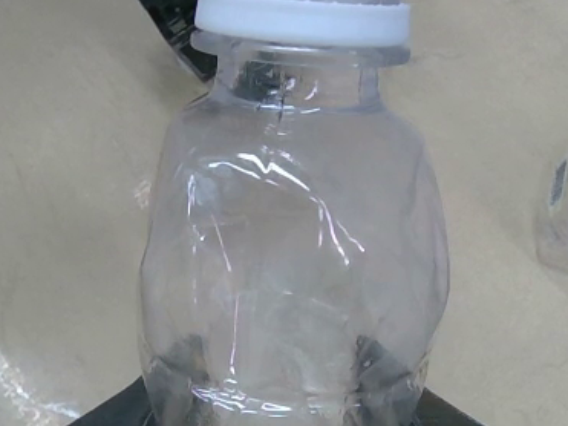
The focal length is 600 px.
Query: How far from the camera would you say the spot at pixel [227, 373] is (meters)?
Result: Approximately 0.079 meters
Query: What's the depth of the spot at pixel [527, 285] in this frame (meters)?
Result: Approximately 0.399 meters
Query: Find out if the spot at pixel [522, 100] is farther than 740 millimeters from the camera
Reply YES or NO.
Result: NO
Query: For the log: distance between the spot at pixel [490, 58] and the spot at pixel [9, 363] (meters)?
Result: Approximately 0.404 meters
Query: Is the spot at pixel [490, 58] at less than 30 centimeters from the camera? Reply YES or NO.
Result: NO
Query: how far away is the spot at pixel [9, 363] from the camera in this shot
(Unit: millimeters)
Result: Approximately 369 millimeters
